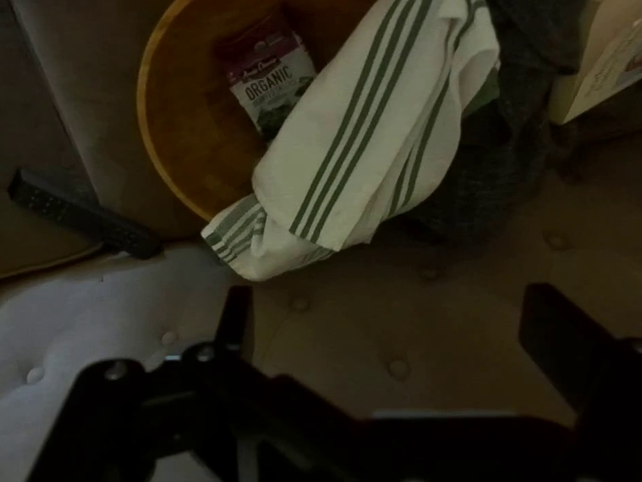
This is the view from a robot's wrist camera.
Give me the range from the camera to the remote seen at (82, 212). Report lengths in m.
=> 0.623 m
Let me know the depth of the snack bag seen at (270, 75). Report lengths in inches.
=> 20.5 in
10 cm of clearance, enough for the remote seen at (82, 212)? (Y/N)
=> Y
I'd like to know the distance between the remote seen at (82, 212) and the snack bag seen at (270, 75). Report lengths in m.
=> 0.294 m
